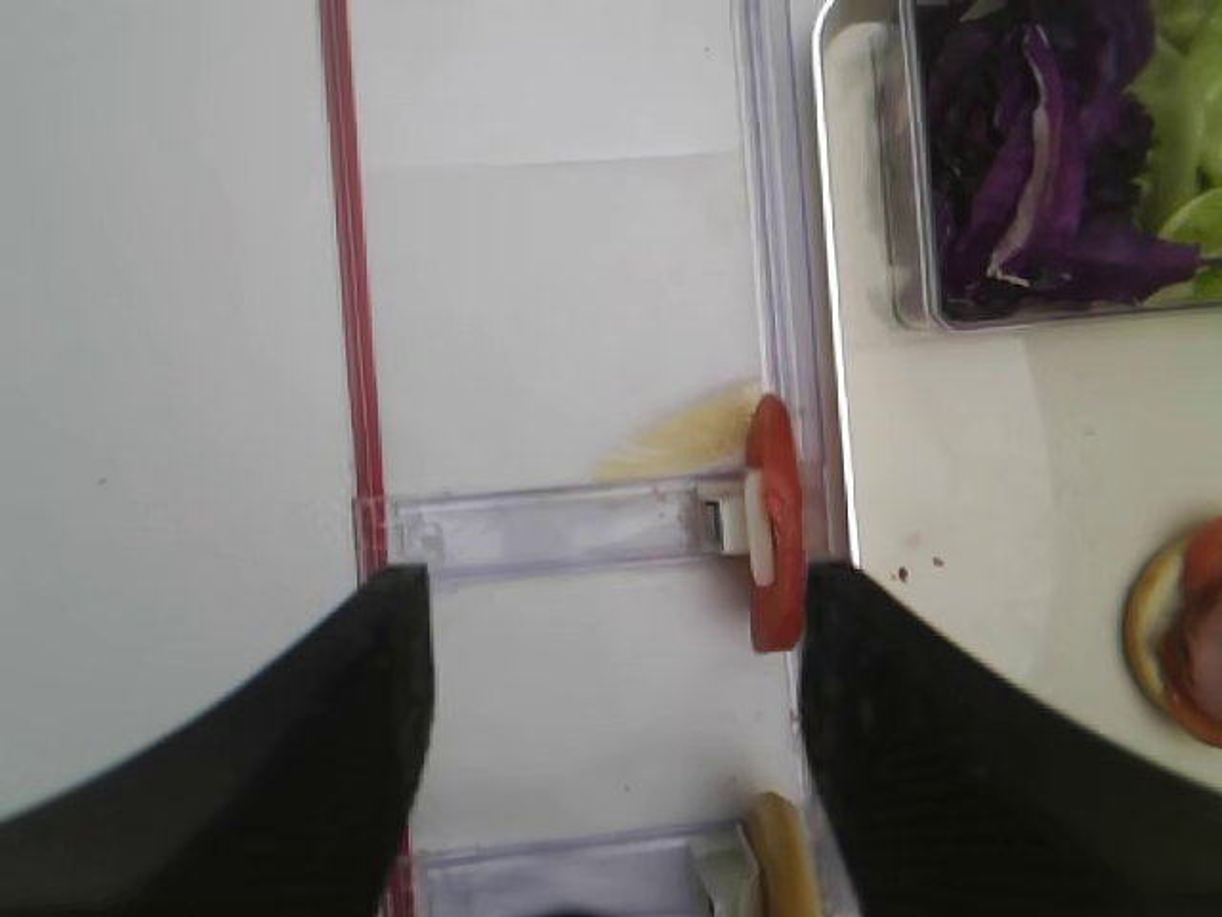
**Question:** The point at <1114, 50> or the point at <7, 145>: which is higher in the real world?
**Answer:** point at <1114, 50>

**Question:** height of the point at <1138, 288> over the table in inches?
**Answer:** 1.1

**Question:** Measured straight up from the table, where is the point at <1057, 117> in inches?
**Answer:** 1.5

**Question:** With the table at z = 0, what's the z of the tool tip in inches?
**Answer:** 9.9

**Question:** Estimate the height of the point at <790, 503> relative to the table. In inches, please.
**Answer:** 2.0

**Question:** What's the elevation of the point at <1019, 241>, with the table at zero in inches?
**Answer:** 1.5

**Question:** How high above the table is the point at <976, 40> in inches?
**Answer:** 1.1

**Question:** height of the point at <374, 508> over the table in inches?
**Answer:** 0.0

